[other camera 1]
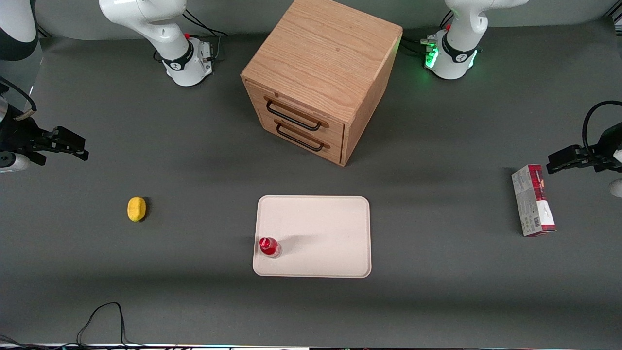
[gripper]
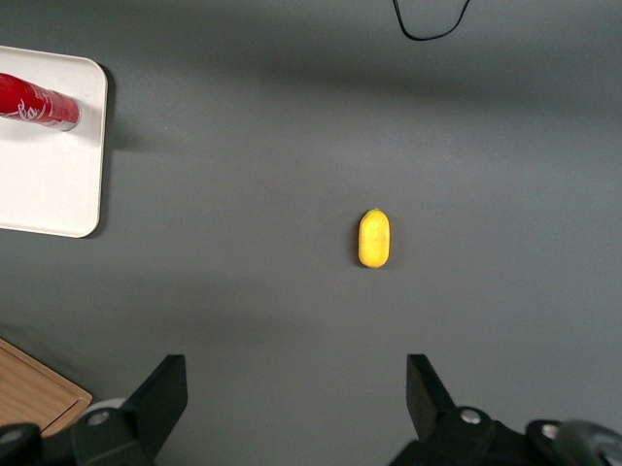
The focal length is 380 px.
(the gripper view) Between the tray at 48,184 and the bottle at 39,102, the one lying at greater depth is the tray.
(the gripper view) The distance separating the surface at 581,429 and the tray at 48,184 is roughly 68.0 centimeters.
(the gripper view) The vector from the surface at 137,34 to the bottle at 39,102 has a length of 16.9 centimeters.
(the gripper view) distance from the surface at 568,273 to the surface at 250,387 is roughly 54.4 centimeters
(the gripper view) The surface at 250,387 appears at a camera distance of 60.9 centimeters.
